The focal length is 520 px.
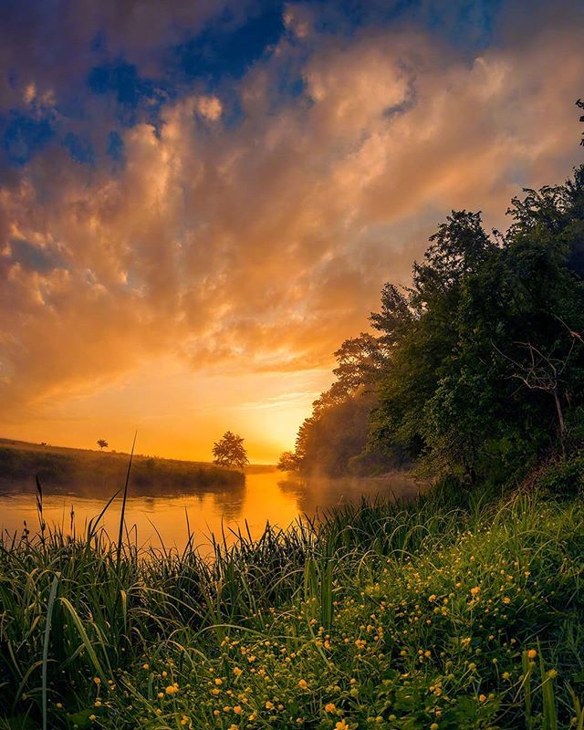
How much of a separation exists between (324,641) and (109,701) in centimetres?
143

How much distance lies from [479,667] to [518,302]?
12.4 metres

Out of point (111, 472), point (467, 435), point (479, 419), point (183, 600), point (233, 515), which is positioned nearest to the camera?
point (183, 600)

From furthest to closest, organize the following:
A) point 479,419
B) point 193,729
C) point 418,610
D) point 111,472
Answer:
point 111,472
point 479,419
point 418,610
point 193,729

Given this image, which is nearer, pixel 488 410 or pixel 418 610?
pixel 418 610

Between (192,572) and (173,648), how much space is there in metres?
2.37

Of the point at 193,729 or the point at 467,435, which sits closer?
the point at 193,729

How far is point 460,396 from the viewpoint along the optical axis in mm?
13859

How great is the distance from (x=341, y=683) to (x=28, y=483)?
148ft

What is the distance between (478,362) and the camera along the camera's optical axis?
14383 millimetres

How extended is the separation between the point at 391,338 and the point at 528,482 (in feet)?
97.5

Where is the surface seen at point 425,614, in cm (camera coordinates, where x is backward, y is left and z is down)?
(-398, -102, 191)

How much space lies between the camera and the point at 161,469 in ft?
155

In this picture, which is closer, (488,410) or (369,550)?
(369,550)

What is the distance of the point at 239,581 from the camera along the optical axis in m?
6.44

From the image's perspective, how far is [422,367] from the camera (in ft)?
57.6

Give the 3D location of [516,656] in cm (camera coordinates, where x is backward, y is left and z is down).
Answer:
(-358, -154, 200)

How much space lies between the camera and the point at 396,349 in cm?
2088

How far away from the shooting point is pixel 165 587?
19.7 ft

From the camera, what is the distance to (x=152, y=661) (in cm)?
372

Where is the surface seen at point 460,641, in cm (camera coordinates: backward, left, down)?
(-348, -112, 184)

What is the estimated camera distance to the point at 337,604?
4.87 metres

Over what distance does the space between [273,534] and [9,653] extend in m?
4.69
